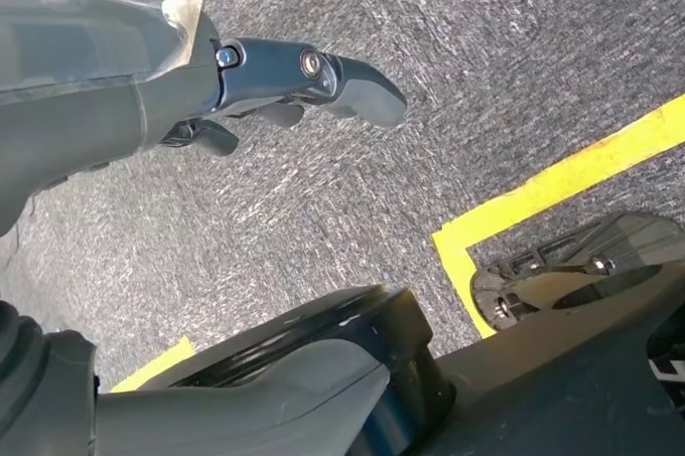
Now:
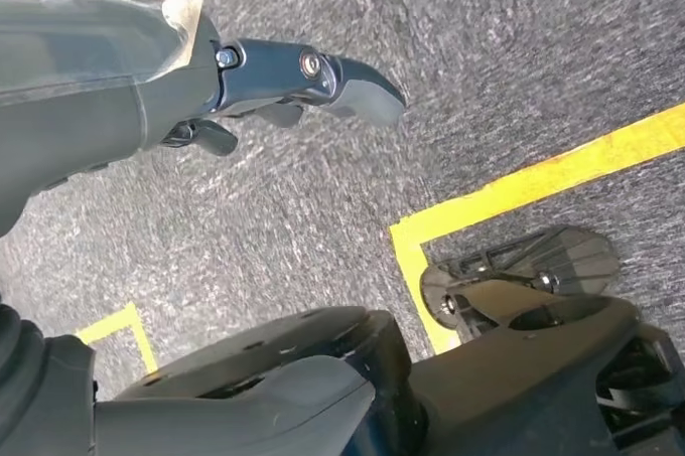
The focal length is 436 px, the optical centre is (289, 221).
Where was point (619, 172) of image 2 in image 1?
[676, 147]
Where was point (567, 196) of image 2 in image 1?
[620, 180]
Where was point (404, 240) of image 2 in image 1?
[448, 246]
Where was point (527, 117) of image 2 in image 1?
[563, 103]
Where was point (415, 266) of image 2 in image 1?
[463, 271]
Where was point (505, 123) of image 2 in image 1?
[540, 113]
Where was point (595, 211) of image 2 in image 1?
[656, 193]
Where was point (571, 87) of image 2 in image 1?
[608, 66]
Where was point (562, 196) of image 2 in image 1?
[615, 181]
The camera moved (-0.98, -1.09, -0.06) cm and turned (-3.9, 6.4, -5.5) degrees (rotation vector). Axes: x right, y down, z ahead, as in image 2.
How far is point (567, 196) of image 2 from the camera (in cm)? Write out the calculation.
Match in image 1: (620, 180)
Lens distortion: small
Corrected for the turn = (620, 180) rotated by (3.9, -6.4, 5.5) degrees = (554, 182)
Disparity in y = 182 - 196 = -14 px
Pixels from centre = 182 - 221 = -39 px
Depth = (focal length · move down - pixels from centre · move ahead) / disparity = (436 · (-1.09) - (-39) · (-0.06)) / (-14) = (-475.24 - 2.34) / (-14) = -477.58 / (-14) = 34.1 cm
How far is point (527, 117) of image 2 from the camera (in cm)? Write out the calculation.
Match in image 1: (563, 103)
Lens distortion: small
Corrected for the turn = (563, 103) rotated by (3.9, -6.4, 5.5) degrees = (514, 103)
Disparity in y = 103 - 117 = -14 px
Pixels from centre = 103 - 221 = -118 px
Depth = (focal length · move down - pixels from centre · move ahead) / disparity = (436 · (-1.09) - (-118) · (-0.06)) / (-14) = (-475.24 - 7.08) / (-14) = -482.32 / (-14) = 34.5 cm
